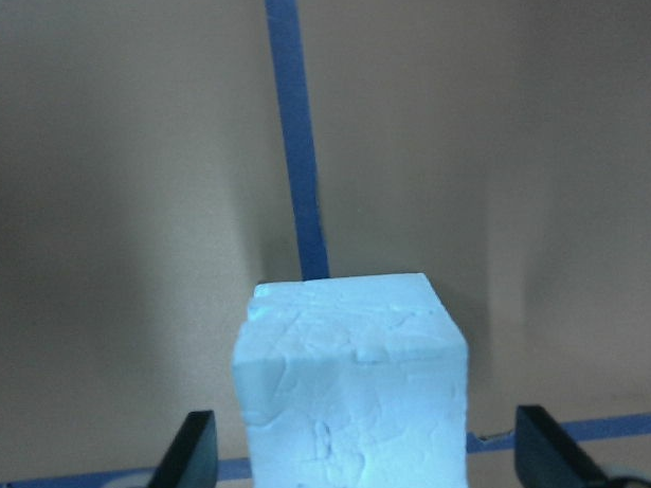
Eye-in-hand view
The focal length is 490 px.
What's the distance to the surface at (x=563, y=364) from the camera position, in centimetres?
18.8 cm.
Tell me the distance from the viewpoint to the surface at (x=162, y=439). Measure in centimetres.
19.7 cm.
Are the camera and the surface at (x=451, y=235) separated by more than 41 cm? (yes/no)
No.
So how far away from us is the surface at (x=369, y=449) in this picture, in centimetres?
13.0 cm.
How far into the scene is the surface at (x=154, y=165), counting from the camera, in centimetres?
16.8 cm.
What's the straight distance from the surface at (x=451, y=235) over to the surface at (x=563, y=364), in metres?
0.069 m.
